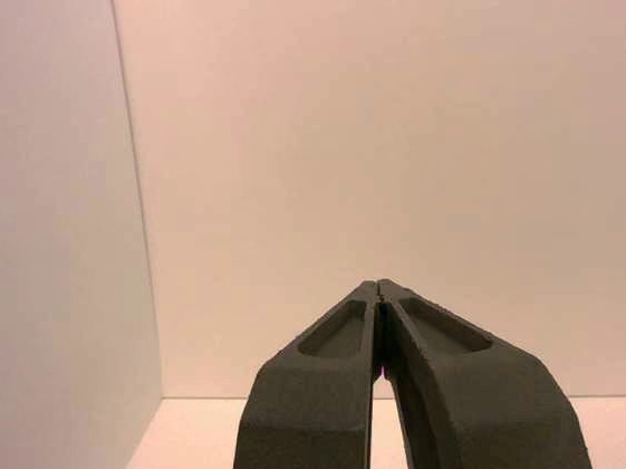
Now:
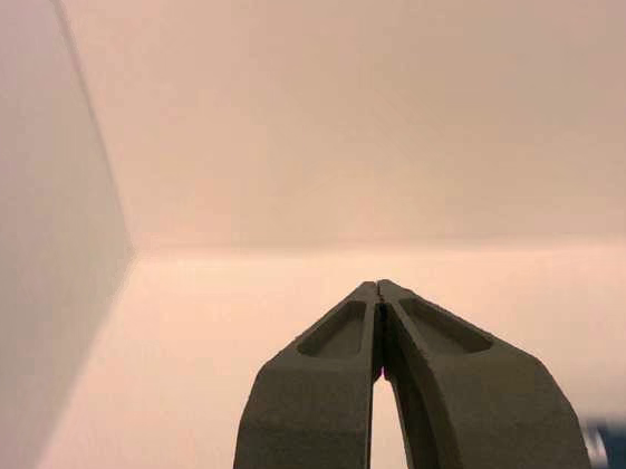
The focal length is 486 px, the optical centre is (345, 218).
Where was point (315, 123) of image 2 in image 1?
[346, 287]
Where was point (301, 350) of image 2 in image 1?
on the gripper
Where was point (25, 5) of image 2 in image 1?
[116, 183]
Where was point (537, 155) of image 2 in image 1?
[555, 322]
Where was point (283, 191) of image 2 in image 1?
hidden
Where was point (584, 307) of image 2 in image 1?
out of view
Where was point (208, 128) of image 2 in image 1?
[249, 289]
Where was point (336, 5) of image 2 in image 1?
[368, 188]
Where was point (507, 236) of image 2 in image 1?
hidden
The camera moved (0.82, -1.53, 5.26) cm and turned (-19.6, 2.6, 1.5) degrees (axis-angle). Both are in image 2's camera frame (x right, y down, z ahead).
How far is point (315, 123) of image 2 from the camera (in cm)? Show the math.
In image 1: (346, 287)
Lens distortion: small
With the camera's turn undone = (346, 287) rotated by (19.6, -2.6, -1.5) degrees = (323, 119)
Shift in x = 323 - 315 = 8 px, too small to triangulate
Estimated depth ≈ 58.8 cm
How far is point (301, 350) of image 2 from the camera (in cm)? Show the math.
In image 1: it moves with the camera, so can't triangulate
Estimated depth ≈ 9.2 cm
